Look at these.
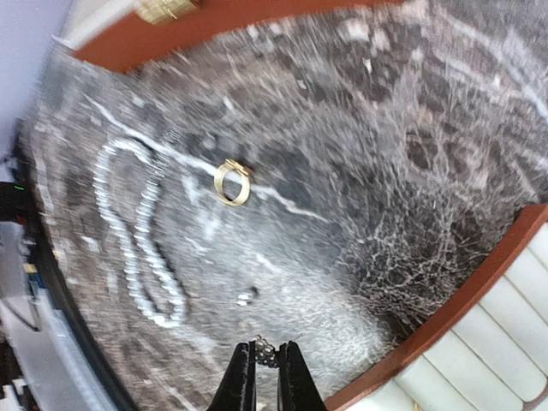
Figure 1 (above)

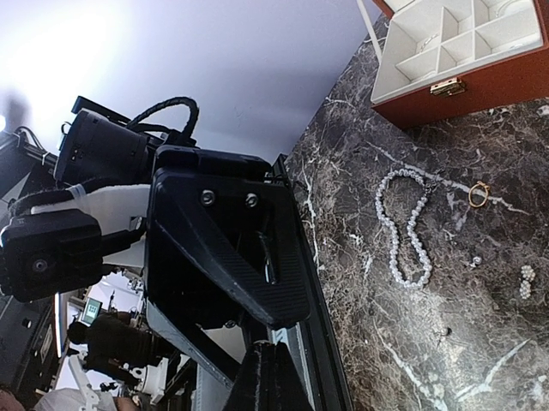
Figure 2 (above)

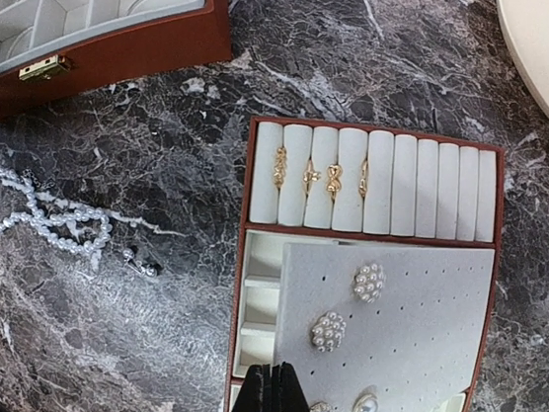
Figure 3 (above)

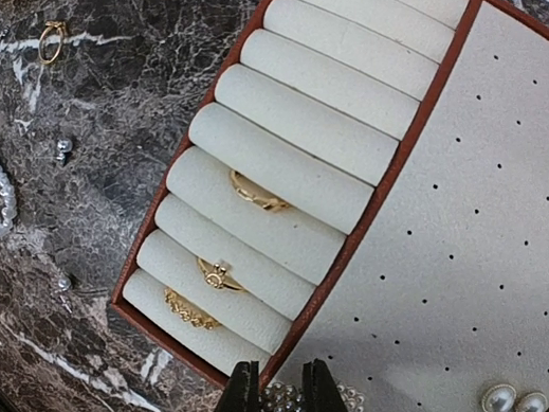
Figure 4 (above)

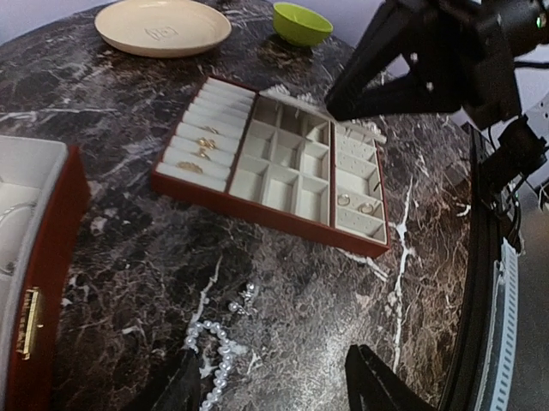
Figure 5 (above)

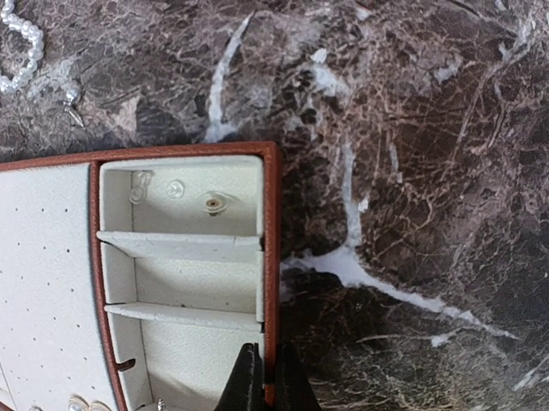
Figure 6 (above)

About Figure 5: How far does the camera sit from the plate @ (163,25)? Estimated at 37.3 centimetres.
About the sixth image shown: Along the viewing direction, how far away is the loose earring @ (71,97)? It's 11.2 centimetres away.
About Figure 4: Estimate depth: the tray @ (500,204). I'd say 8.7 centimetres.
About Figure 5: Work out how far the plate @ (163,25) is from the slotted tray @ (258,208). Around 34.9 centimetres.
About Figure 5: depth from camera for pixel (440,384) About 20.8 centimetres.
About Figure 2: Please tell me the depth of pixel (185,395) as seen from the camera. About 68.9 centimetres from the camera.
